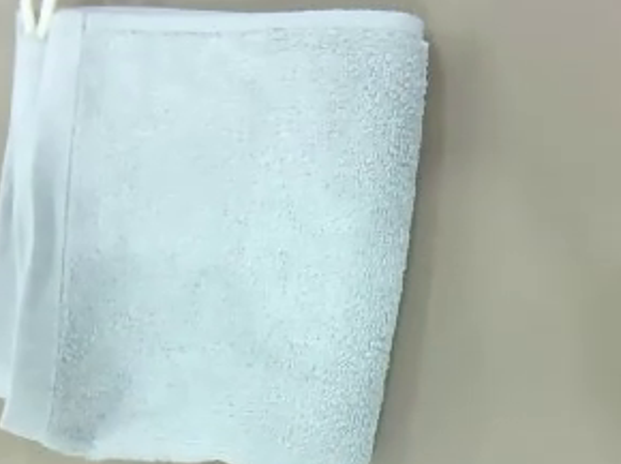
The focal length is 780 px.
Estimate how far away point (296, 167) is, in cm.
28.9
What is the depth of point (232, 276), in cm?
30.6
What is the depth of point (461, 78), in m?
0.273
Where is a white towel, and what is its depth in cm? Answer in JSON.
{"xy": [210, 182], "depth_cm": 30.1}
